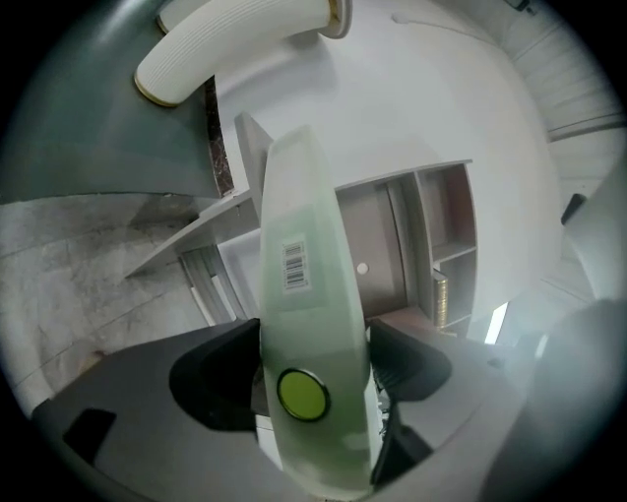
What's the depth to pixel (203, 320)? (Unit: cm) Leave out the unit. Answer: 43.8
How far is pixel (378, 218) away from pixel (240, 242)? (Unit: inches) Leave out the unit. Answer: 23.3
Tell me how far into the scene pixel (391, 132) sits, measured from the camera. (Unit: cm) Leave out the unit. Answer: 45.5
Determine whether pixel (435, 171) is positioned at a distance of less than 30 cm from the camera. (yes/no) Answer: No
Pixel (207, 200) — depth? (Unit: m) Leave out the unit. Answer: 0.550
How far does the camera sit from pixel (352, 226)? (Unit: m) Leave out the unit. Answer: 0.558
